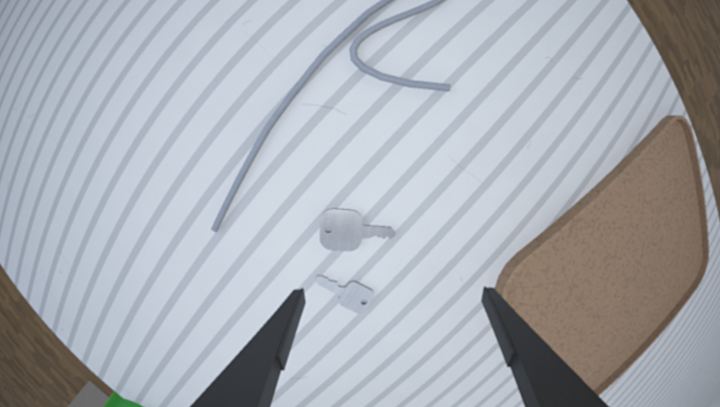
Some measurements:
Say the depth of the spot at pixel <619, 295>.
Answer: 224 mm.
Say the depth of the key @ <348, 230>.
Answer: 193 mm.
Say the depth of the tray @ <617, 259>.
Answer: 216 mm.
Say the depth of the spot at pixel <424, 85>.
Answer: 179 mm.
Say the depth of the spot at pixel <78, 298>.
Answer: 191 mm.
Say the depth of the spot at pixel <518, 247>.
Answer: 208 mm.
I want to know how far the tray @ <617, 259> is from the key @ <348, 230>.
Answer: 231 mm.
